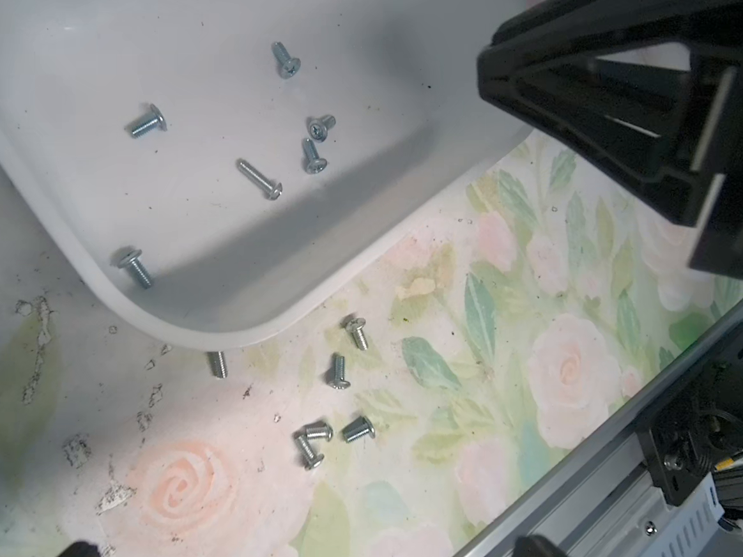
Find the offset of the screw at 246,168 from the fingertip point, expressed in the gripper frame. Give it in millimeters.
left: 31 mm, up: 44 mm, forward: 156 mm
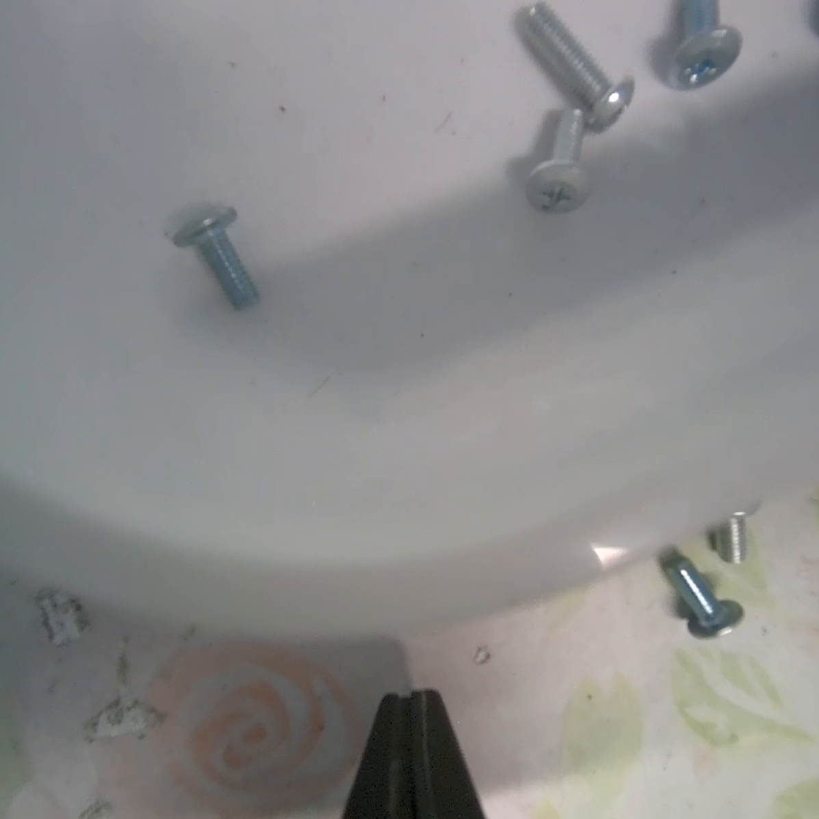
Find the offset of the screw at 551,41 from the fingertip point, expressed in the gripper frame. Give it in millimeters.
right: 27 mm, up: 112 mm, forward: 49 mm
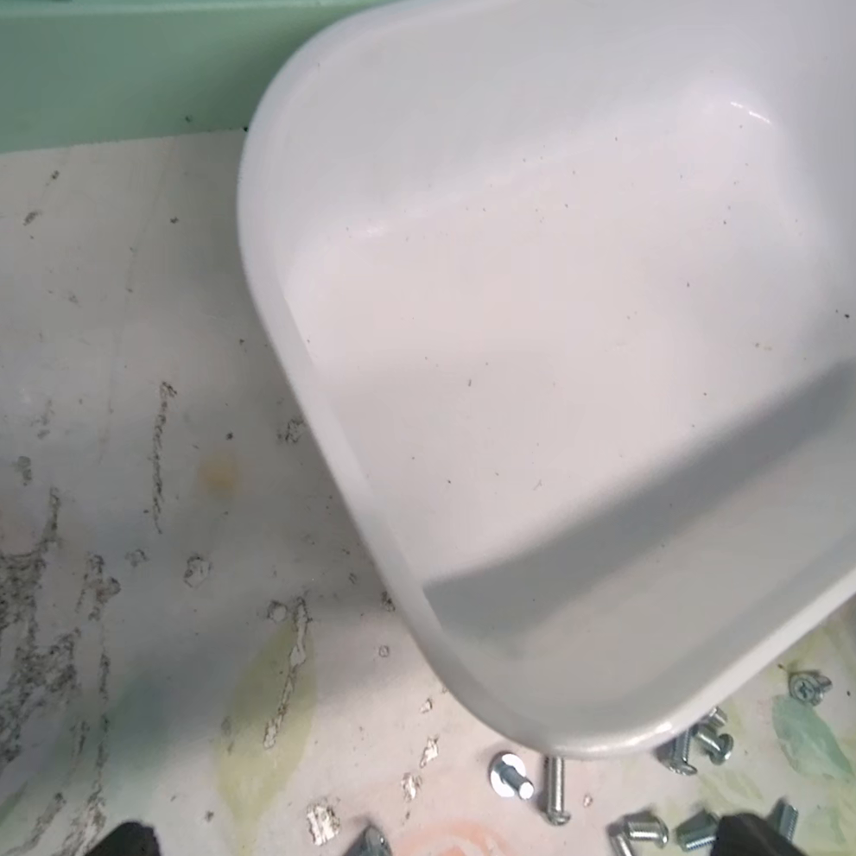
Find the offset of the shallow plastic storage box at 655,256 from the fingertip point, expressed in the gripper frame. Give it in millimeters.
right: 80 mm, up: 63 mm, forward: 167 mm
